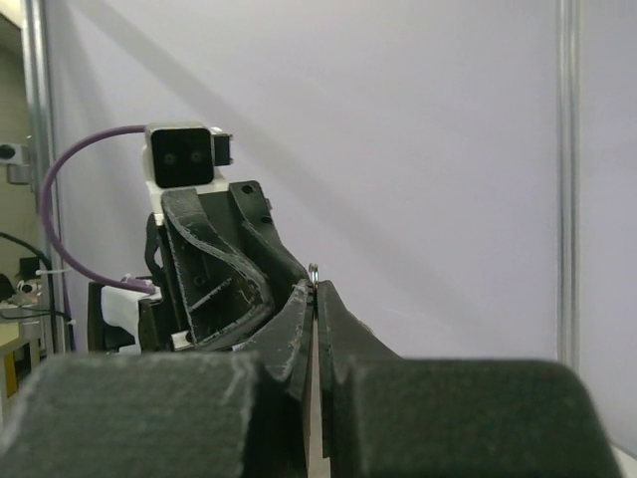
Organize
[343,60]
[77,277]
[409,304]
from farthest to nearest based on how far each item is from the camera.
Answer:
[409,304]
[343,60]
[77,277]

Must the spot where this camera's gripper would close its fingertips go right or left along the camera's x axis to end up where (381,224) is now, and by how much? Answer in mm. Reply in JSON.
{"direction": "right", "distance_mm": 125}

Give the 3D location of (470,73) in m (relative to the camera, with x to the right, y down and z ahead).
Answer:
(0.305, -0.342, 0.781)

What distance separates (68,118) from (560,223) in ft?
3.268

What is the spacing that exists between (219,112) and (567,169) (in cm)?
72.2

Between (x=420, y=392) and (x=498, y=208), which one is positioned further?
(x=498, y=208)

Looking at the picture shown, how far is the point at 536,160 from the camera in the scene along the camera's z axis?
81.5 cm

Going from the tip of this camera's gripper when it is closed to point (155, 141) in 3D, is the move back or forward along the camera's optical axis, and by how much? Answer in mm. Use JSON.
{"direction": "forward", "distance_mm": 110}

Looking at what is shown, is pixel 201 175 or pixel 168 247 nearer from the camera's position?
pixel 168 247

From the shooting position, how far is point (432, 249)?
0.794m

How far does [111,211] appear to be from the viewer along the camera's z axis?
0.693m

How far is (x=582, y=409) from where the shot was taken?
0.031 meters

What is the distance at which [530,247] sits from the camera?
32.50 inches

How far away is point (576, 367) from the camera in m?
0.828

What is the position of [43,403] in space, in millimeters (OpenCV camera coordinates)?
(-23, 13, 31)

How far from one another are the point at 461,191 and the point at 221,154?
0.626 metres

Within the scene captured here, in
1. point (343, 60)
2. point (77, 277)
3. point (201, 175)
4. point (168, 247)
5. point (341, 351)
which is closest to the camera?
point (341, 351)

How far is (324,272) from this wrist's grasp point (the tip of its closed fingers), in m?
0.617

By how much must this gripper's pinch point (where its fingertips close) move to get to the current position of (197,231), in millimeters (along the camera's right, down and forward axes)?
(-68, -23, 69)

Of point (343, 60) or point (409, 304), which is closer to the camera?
point (343, 60)

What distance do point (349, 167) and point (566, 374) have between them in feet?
2.434

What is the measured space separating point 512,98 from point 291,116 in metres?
0.462

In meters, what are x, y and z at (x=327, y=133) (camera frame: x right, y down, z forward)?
(0.015, -0.208, 0.748)

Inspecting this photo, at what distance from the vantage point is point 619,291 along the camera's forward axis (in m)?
0.726

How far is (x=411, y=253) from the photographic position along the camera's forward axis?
78.9 centimetres

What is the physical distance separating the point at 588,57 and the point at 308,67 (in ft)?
1.845

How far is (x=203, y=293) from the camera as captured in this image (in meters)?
0.220
